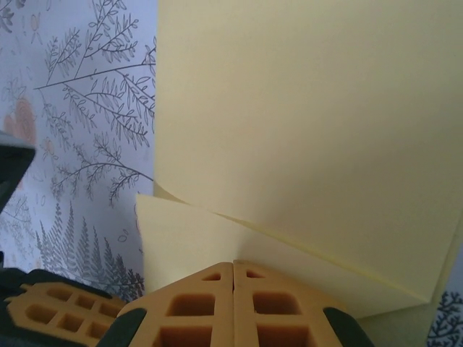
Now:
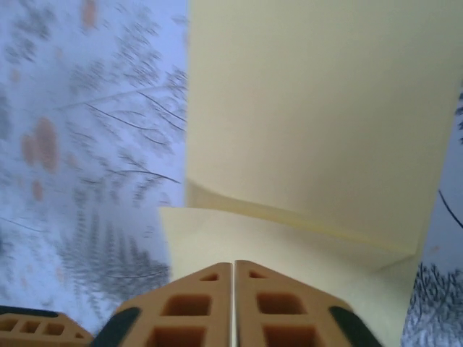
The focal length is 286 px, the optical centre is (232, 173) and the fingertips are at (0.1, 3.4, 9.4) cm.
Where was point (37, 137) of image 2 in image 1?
[17, 120]
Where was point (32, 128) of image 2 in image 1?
[13, 109]
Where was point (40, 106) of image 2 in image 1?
[20, 85]
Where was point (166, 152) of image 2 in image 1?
[141, 144]
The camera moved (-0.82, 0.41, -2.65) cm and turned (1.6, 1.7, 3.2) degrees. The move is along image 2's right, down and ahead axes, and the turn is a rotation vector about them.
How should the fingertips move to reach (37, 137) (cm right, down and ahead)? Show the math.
Match in image 1: (17, 120)
Lens distortion: small
Corrected for the turn = (17, 120) rotated by (-1.6, -1.7, -3.2) degrees = (2, 140)
Shift in x = 2 - 37 = -35 px
Pixels from centre = 2 - 232 = -230 px
Depth = (focal length * move right - pixels from centre * move ahead) / shift = (286 * (-0.82) - (-230) * (-2.65)) / (-35) = (-234.52 - 609.5) / (-35) = -844.02 / (-35) = 24.1 cm
Right of the camera: about -16.6 cm
Down from the camera: about -3.0 cm
From the fingertips = (right, down, depth) - fingertips = (-16.6, -3.0, 24.1) - (0.1, 3.4, 9.4) = (-16.7, -6.4, 14.7) cm
Between the fingers? no
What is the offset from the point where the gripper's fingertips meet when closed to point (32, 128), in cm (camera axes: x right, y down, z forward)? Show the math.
Match in image 1: (13, 109)
Lens distortion: small
Corrected for the turn = (13, 109) rotated by (-1.6, -1.7, -3.2) degrees = (-3, 129)
Shift in x = -3 - 32 = -35 px
Pixels from centre = -3 - 232 = -235 px
Depth = (focal length * move right - pixels from centre * move ahead) / shift = (286 * (-0.82) - (-235) * (-2.65)) / (-35) = (-234.52 - 622.75) / (-35) = -857.27 / (-35) = 24.5 cm
Right of the camera: about -17.4 cm
Down from the camera: about -3.9 cm
From the fingertips = (right, down, depth) - fingertips = (-17.4, -3.9, 24.5) - (0.1, 3.4, 9.4) = (-17.5, -7.3, 15.1) cm
Between the fingers? no
